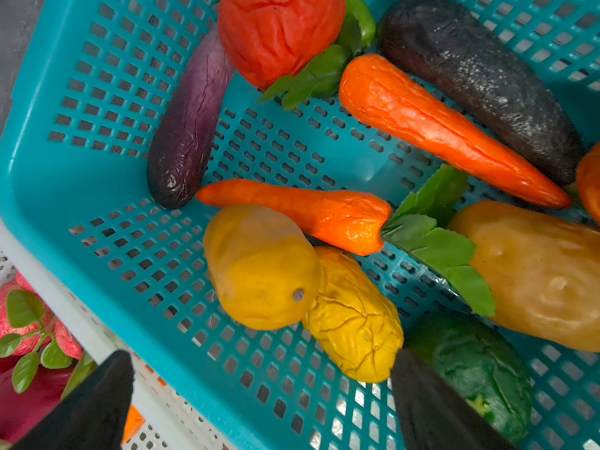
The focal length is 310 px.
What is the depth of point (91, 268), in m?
0.16
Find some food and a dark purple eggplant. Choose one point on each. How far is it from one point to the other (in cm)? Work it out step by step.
Food: at (572, 285), depth: about 14.3 cm
Dark purple eggplant: at (180, 150), depth: about 20.9 cm
Gap in the image plane: about 21.3 cm
Depth gap = 20.9 - 14.3 = 6.6 cm
Straight-line distance = sqrt(gap in the image plane^2 + depth gap^2) = sqrt(21.3^2 + 6.6^2) = 22.3 cm
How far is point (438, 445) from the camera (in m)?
0.07
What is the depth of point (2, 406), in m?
0.22
